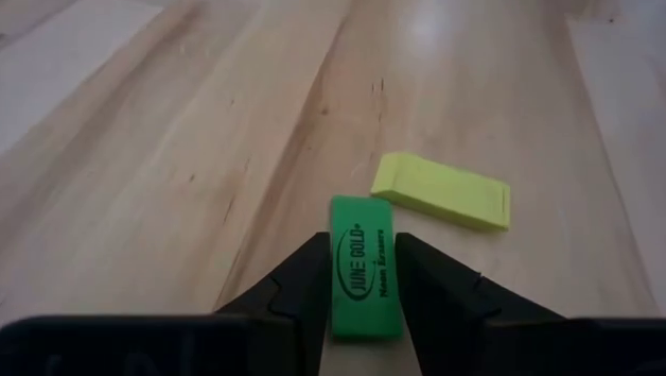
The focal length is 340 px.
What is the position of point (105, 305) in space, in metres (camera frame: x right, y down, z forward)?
(-0.066, 0.034, 0.099)

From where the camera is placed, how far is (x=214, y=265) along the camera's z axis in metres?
0.109

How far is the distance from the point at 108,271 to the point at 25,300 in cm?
2.1

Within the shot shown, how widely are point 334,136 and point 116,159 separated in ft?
0.276

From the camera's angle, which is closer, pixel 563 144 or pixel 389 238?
pixel 389 238

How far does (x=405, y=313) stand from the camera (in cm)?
9.4

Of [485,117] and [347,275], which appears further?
[485,117]

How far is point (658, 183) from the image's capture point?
15.3 cm

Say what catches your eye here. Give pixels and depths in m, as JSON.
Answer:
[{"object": "green eraser", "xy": [365, 266], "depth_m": 0.107}, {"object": "yellow eraser", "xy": [444, 192], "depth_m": 0.128}]

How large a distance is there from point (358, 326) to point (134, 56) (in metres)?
0.156

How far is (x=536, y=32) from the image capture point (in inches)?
8.49

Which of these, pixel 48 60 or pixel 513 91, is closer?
pixel 48 60

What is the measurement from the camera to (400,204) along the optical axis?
0.129m

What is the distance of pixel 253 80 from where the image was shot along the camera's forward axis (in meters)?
0.161

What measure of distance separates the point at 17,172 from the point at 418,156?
0.149 meters

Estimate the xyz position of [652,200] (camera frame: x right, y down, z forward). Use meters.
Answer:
(0.139, 0.005, 0.146)

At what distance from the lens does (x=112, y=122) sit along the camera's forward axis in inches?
5.40

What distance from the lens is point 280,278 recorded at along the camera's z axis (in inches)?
2.86
